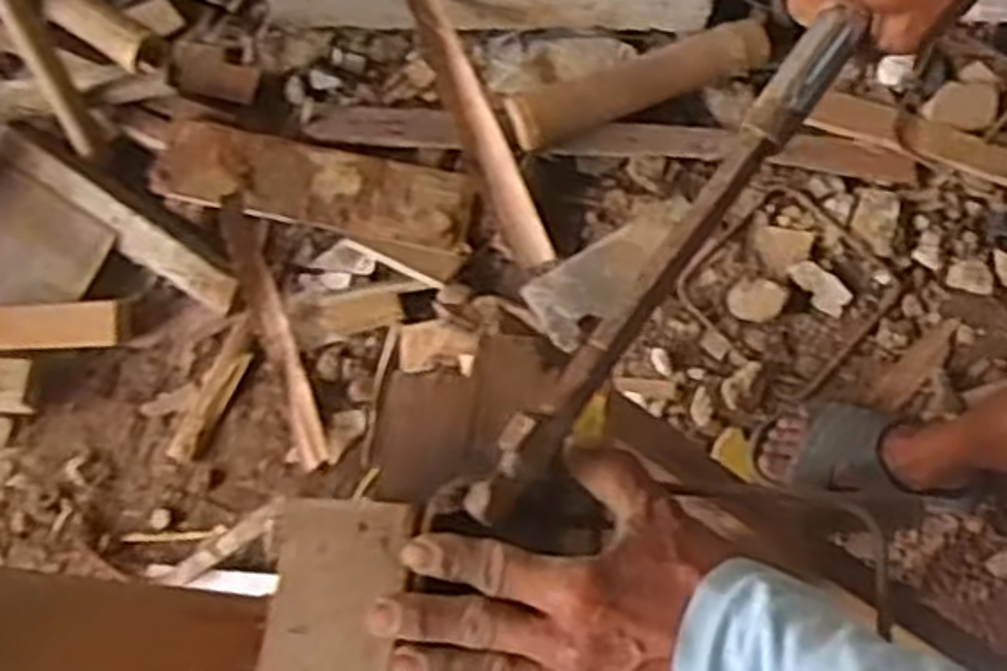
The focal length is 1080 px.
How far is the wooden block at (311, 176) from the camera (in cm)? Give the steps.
Endpoints: (159, 155), (471, 220)
True size ≈ 40.1 cm
Size in pixels = √((471 - 159)² + (220 - 155)²) = 319 px
Distance = focal length × true size / size in pixels = 1080 × 40.1 / 319 = 135.8 cm
